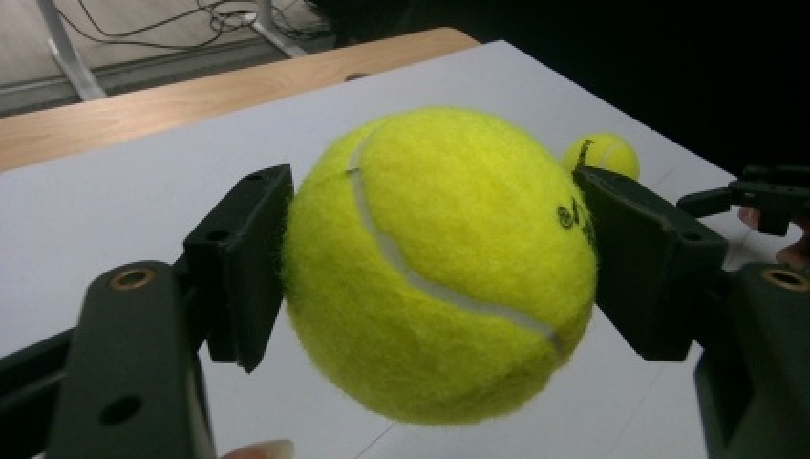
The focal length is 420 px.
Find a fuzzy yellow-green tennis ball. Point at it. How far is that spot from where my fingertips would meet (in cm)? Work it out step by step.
Where the fingertips would meet: pixel (423, 211), depth: about 10.8 cm
Fuzzy yellow-green tennis ball: pixel (440, 257), depth: about 5.9 cm
Forward = object depth - fingertip depth = 5.9 - 10.8 = -4.9 cm
Right of the fingertips: about 0.0 cm
Down from the fingertips: about 0.9 cm
Total distance = sqrt(forward^2 + right^2 + down^2) = sqrt((-4.9)^2 + 0.0^2 + 0.9^2) = 5.0 cm
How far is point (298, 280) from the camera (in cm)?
7.0
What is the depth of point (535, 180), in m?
0.065
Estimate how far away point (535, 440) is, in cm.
23.6
